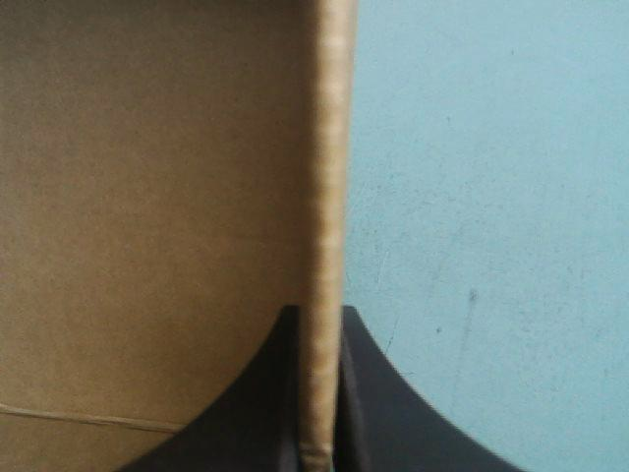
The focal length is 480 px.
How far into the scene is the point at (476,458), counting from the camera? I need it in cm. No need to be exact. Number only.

6

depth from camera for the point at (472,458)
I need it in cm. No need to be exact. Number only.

6

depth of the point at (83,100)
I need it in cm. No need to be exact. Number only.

17

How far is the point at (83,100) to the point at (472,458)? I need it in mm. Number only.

168

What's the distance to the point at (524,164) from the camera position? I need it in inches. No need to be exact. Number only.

16

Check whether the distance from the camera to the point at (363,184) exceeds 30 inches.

no

